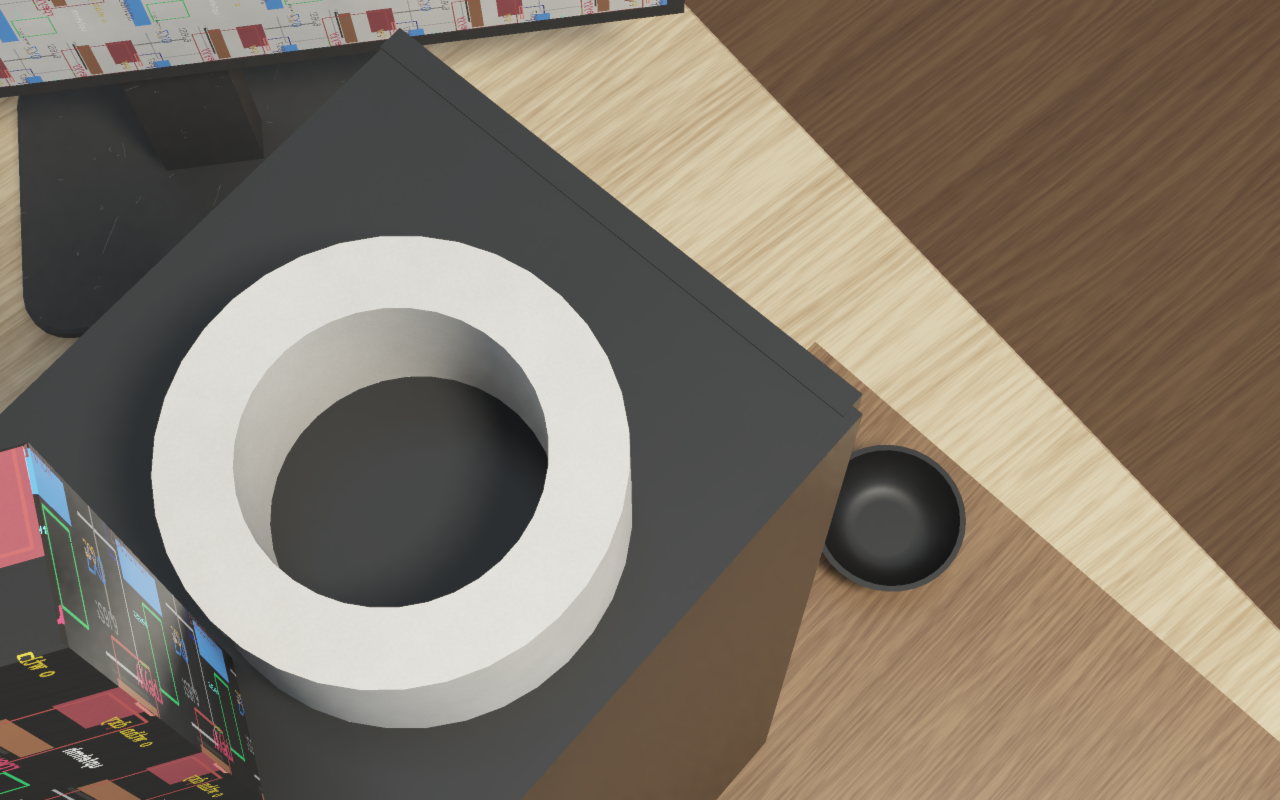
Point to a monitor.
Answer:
[190,113]

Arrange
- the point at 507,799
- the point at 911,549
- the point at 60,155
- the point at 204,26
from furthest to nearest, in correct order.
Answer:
the point at 60,155, the point at 911,549, the point at 204,26, the point at 507,799

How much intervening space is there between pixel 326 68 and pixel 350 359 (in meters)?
0.642

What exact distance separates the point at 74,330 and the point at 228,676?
2.033 feet

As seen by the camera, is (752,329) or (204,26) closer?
(752,329)

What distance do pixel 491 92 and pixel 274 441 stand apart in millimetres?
642

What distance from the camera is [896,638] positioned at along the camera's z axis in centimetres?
100.7

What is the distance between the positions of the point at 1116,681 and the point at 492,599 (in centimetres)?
61.8

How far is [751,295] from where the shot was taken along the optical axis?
1074 millimetres

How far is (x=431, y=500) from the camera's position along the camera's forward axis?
0.514m

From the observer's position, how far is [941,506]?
1.018m

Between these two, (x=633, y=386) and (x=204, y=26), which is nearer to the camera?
(x=633, y=386)

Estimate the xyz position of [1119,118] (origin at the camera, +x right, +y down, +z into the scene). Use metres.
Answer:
(0.525, -0.308, 2.133)

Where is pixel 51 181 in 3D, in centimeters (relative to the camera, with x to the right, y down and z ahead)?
(-32.9, -12.2, 109.0)

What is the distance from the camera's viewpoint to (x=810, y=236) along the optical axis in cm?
108.5

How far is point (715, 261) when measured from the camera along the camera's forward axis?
1081 mm

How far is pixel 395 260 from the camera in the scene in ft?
1.592

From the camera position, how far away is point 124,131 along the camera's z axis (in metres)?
1.100

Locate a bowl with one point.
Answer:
[895, 520]
